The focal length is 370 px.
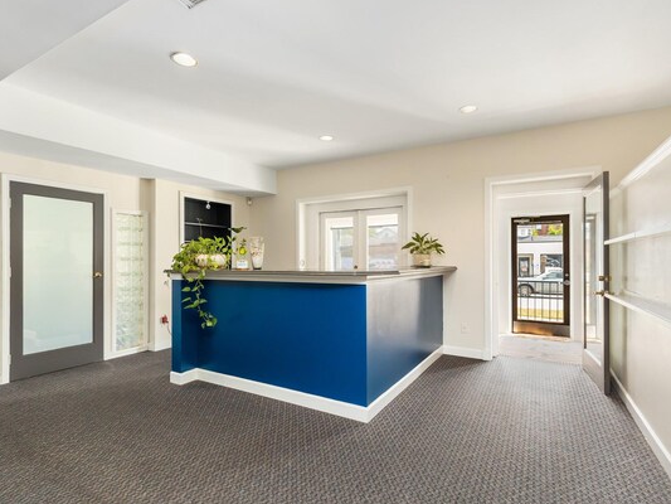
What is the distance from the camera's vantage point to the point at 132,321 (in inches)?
182

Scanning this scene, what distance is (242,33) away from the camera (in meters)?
2.27

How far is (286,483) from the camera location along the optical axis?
1940 millimetres

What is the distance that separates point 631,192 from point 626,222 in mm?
258

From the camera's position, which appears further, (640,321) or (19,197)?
(19,197)

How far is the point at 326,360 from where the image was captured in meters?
2.86

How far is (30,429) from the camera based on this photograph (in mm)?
2492

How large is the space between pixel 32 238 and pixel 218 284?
82.9 inches

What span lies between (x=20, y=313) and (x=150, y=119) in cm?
236

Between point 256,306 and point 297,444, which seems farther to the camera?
point 256,306

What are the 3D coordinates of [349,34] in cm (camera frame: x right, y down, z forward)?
(8, -135, 232)

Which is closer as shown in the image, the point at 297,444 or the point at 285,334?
the point at 297,444

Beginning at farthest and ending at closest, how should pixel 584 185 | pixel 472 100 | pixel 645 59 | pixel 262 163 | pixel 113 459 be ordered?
pixel 262 163, pixel 584 185, pixel 472 100, pixel 645 59, pixel 113 459

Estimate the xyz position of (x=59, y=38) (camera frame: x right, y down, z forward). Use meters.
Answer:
(-1.38, -1.07, 1.79)

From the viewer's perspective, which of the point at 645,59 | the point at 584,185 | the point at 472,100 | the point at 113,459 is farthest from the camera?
the point at 584,185

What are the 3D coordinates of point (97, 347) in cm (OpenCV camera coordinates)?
(-282, 112, 420)

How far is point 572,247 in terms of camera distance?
551 cm

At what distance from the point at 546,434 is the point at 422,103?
9.22ft

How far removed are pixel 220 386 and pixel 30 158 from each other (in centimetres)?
302

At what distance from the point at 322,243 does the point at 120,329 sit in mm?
3023

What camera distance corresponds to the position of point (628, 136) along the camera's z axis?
148 inches

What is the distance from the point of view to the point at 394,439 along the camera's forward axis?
2.43m

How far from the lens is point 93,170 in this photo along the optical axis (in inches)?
165
